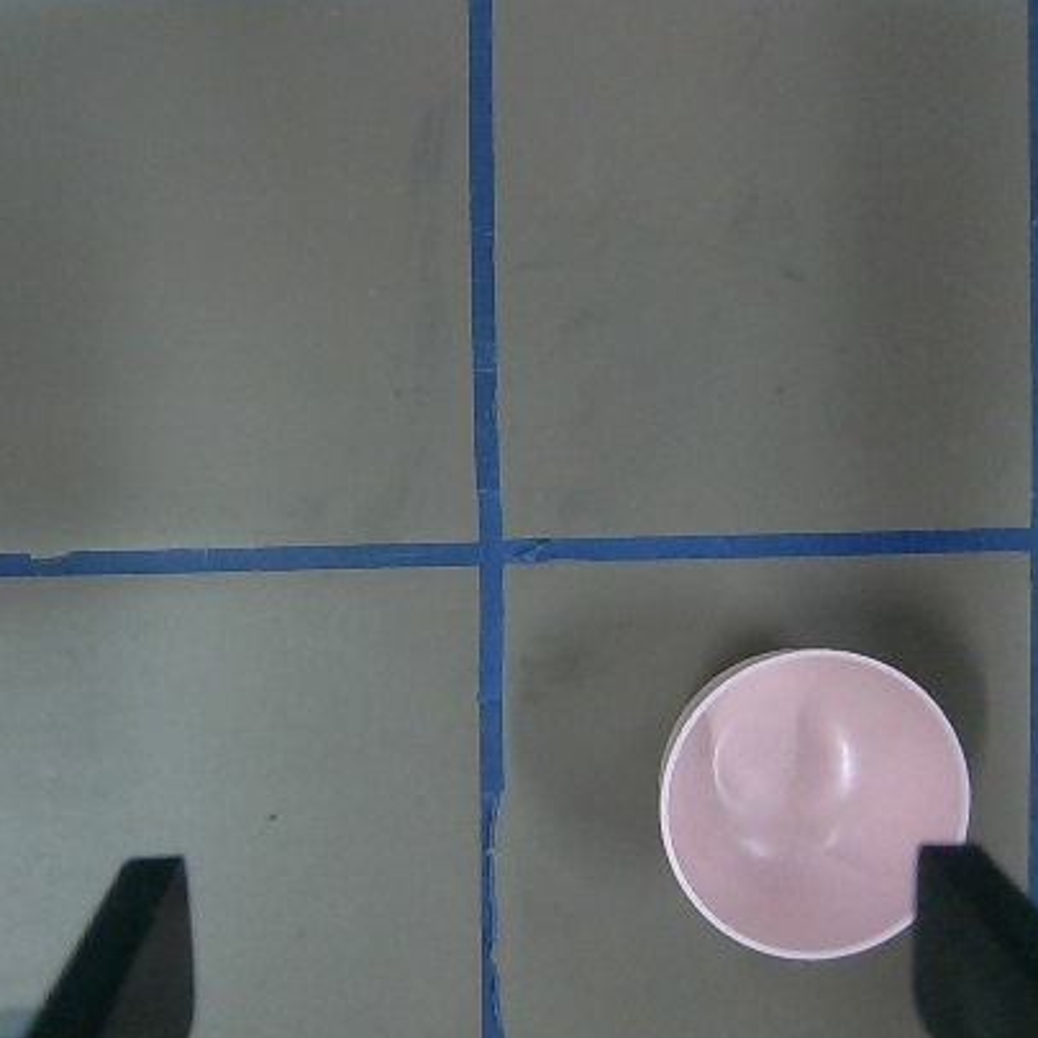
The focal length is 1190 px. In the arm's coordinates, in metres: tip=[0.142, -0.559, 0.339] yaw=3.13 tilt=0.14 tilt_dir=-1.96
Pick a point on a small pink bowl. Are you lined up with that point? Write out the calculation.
Small pink bowl: at (813, 765)
Where the gripper would land: (453, 608)
Offset right in the picture ≈ 0.151 m
Offset up in the picture ≈ -0.068 m
Picture right, in the arm's axes = (cos(yaw), sin(yaw)) = (cos(3.13), sin(3.13)) = (-1.000, 0.012)
Picture up, in the arm's axes = (-sin(yaw), cos(yaw)) = (-0.012, -1.000)
Move = offset right * picture right + offset up * picture up = 0.151 * (-1.000, 0.012) + (-0.068) * (-0.012, -1.000) = (-0.150, 0.070) m
New position = tip + move = (0.142, -0.559) + (-0.150, 0.070) = (-0.008, -0.489) m
Distance to move = sqrt((-0.150)^2 + 0.070^2) = 0.166 m
Lined up (within 0.02 m)? 0.166 >= 0.02, so no
